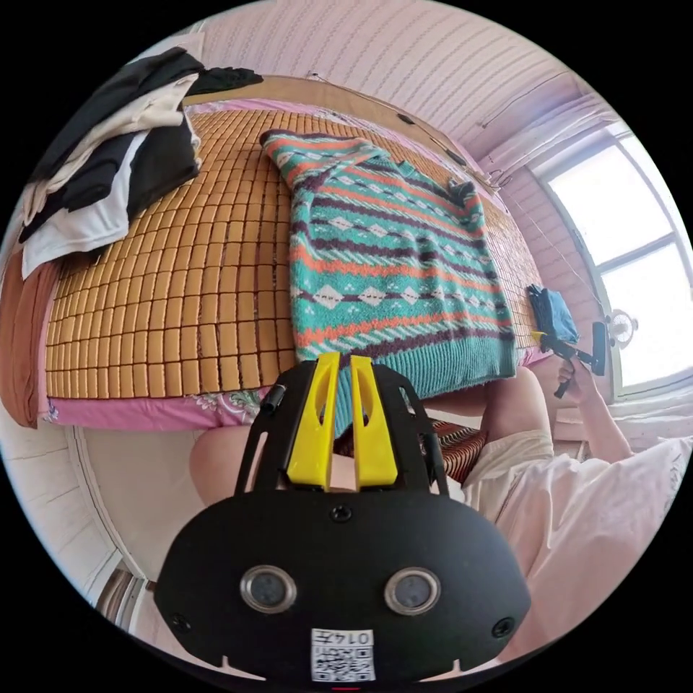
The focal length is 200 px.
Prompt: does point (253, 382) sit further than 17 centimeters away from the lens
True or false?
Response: true

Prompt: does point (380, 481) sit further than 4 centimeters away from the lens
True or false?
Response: true

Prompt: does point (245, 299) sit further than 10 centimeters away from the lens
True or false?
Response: true

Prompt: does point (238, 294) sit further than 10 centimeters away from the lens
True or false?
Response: true

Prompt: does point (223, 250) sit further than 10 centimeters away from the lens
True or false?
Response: true

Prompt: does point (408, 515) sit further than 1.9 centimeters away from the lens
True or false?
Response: true

